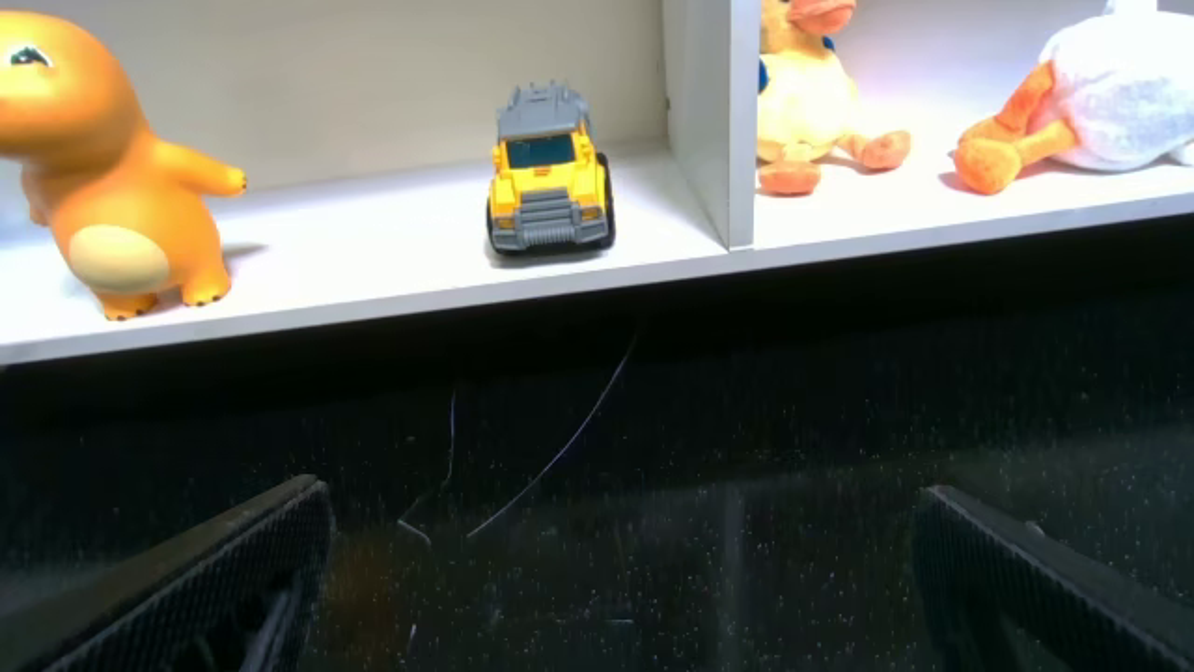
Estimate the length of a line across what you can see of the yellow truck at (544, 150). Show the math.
Actual size ≈ 8.2 cm
Endpoints: (540, 87), (552, 247)
Apparent size = √((552 − 540)² + (247 − 87)²) = 160 px
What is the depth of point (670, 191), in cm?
36.7
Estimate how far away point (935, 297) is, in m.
0.419
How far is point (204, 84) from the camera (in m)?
0.422
